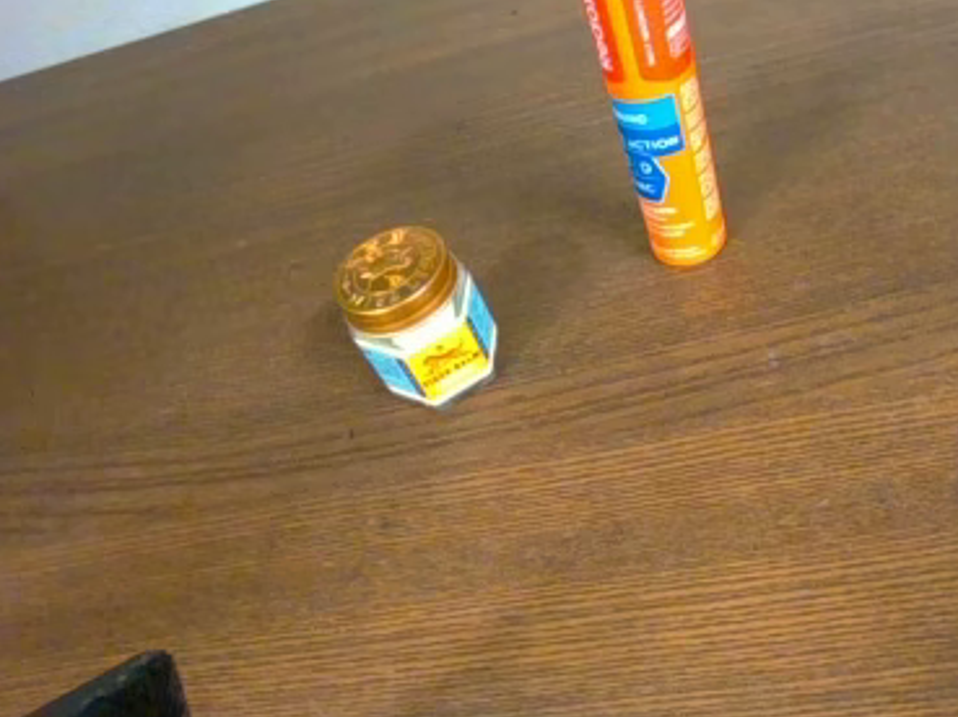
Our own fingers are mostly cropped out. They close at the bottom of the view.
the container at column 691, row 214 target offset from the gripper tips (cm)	3.0 to the right; 0.1 up; 21.7 forward
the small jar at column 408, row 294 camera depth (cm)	26.2
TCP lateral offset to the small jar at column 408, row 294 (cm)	6.1 to the left
